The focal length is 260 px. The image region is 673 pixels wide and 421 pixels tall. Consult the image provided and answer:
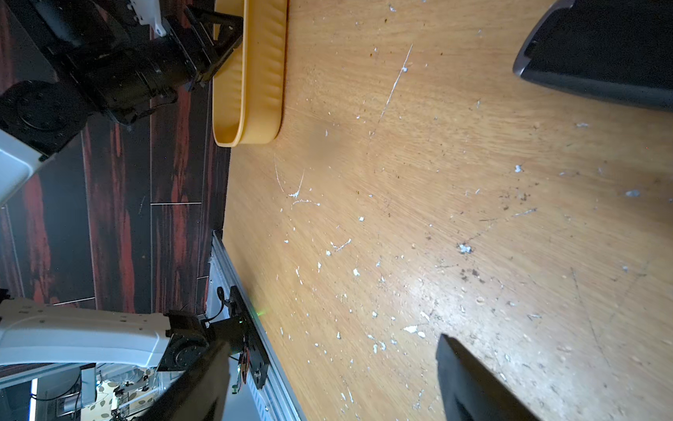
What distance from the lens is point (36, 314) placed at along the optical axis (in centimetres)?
32.5

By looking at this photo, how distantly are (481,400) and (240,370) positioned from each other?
546 millimetres

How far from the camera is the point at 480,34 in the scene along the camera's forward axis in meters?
0.170

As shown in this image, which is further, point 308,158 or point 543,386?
point 308,158

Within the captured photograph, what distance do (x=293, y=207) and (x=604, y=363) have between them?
315 millimetres

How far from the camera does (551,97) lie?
0.144 metres

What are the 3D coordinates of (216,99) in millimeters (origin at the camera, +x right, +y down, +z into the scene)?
(-213, -184, 451)

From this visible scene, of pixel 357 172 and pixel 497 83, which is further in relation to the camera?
pixel 357 172

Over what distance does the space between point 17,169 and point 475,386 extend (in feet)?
1.233

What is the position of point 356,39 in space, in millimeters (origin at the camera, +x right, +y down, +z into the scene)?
(19, -160, 260)

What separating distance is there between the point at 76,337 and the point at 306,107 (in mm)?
425

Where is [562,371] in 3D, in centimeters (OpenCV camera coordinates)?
(12.0, 8.0, 14.6)

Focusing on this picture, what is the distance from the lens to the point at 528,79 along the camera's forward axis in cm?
14.4

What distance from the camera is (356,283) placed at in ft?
0.891

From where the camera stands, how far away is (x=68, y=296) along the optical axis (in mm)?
584

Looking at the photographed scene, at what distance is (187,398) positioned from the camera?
7.3cm

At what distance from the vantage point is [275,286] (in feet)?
1.398

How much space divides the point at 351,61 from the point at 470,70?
5.09 inches

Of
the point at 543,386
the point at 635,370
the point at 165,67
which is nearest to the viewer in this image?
the point at 635,370

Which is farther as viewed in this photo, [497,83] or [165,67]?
[165,67]

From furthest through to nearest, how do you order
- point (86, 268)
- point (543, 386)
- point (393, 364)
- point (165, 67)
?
1. point (86, 268)
2. point (165, 67)
3. point (393, 364)
4. point (543, 386)

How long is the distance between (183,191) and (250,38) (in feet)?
1.472

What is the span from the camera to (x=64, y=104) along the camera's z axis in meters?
0.240
